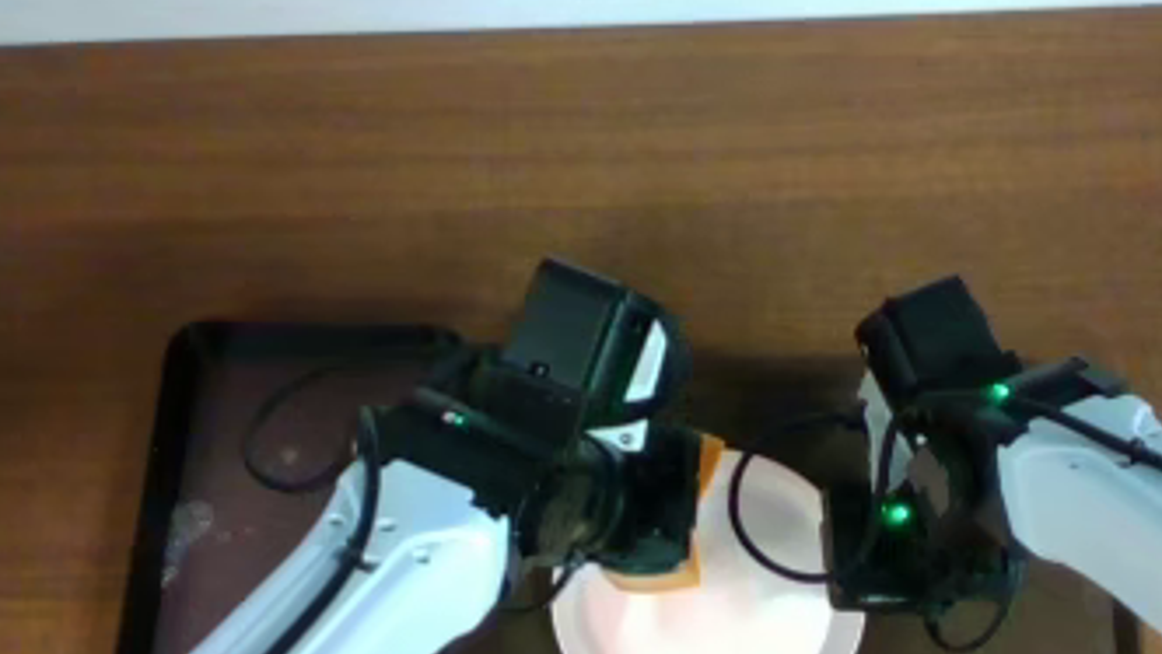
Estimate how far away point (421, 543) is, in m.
0.562
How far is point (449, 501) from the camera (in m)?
0.580
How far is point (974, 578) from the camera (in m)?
0.852
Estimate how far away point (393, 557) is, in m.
0.553
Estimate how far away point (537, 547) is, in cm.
62.0
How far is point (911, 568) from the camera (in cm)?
82.3
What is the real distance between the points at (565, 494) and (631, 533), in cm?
15.5
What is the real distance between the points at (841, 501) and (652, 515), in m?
0.119
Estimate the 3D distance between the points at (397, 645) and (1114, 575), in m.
0.274
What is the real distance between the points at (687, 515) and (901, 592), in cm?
13.5
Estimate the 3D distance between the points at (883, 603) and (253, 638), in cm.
40.7
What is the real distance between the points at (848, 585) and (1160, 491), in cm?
26.0
